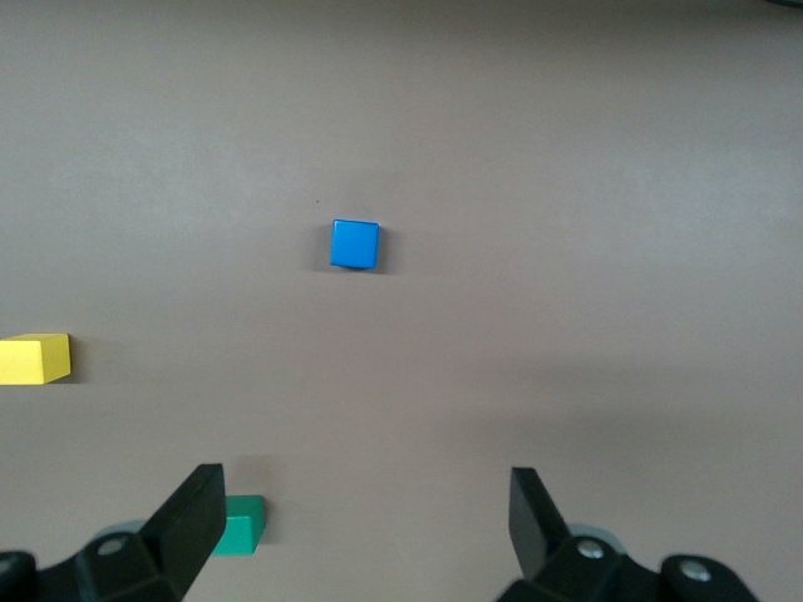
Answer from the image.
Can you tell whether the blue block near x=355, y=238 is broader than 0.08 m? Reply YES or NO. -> NO
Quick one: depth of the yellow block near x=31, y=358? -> 0.510 m
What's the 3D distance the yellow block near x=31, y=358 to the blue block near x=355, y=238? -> 0.366 m
